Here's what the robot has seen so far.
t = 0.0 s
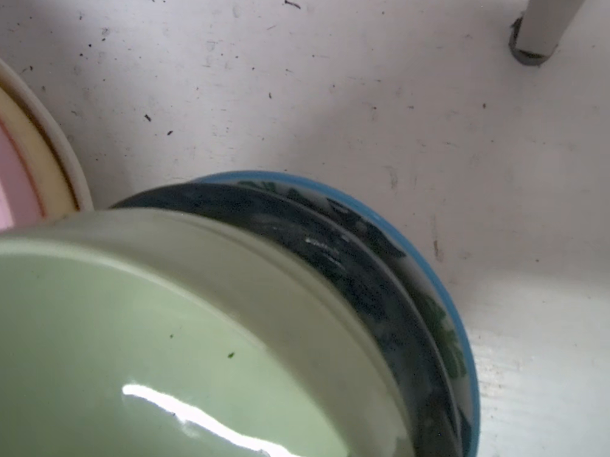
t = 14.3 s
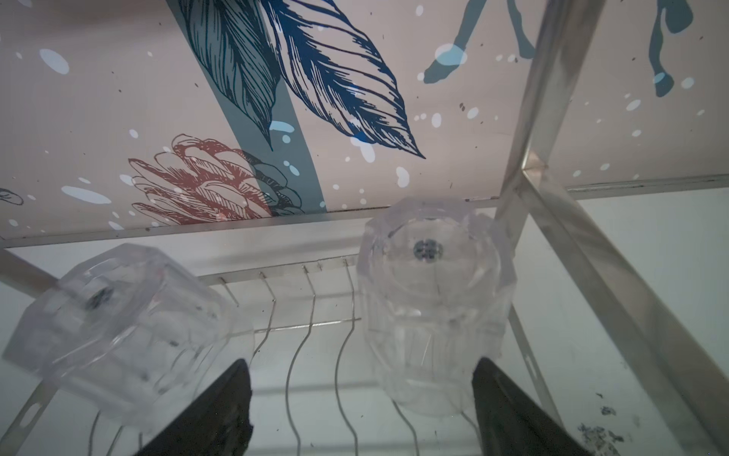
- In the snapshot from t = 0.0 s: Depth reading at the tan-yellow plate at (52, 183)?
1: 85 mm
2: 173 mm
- 2: 173 mm
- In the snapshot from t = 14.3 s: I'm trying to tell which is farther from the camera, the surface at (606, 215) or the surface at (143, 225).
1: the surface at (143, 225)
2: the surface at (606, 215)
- 1: the surface at (143, 225)
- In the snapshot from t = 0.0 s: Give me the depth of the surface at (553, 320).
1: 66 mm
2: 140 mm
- 2: 140 mm
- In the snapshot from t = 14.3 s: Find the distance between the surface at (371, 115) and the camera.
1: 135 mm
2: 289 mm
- 2: 289 mm
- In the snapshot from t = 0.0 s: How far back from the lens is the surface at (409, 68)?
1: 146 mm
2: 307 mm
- 1: 146 mm
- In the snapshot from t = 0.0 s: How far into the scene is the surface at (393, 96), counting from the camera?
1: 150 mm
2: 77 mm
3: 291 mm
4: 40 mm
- 1: 150 mm
